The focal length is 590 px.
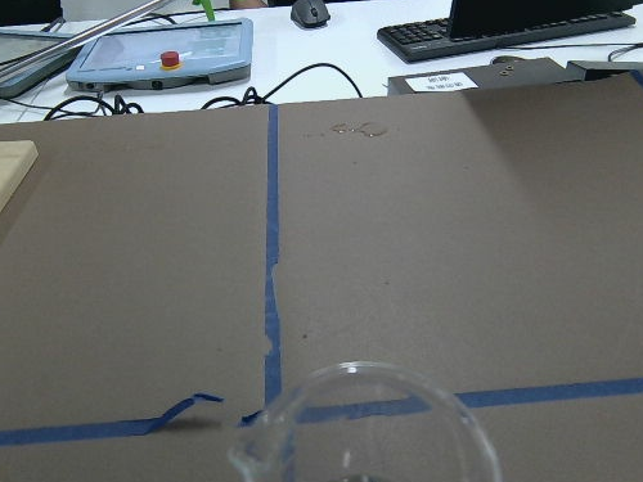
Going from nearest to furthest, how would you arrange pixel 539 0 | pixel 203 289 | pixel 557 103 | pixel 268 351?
pixel 268 351, pixel 203 289, pixel 557 103, pixel 539 0

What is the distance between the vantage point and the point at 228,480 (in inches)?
12.11

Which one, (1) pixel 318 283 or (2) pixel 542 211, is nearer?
(1) pixel 318 283

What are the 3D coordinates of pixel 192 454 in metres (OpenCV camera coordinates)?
(-0.069, 0.114, 0.320)

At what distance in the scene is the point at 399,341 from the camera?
377 mm

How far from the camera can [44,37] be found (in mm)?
1058

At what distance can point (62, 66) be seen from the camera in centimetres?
100.8

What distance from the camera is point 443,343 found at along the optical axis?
1.229ft

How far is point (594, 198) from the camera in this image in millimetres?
489

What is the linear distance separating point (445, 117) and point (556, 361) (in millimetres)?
318

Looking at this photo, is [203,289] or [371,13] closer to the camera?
[203,289]

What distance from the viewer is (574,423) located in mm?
328

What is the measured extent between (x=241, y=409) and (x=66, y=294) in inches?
6.62

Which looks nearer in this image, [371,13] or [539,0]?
[539,0]

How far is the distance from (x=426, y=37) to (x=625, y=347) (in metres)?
0.77

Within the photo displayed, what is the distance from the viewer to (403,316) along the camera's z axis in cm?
39.3

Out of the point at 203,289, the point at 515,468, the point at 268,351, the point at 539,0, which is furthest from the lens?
the point at 539,0

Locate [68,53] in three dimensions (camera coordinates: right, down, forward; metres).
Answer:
(-0.437, -0.325, 1.009)

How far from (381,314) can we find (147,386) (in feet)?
0.51

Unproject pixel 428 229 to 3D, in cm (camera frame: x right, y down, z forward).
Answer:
(8.4, -0.9, 46.5)

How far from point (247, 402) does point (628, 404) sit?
213 mm

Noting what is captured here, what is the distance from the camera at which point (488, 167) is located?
0.53m

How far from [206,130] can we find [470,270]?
31.7cm
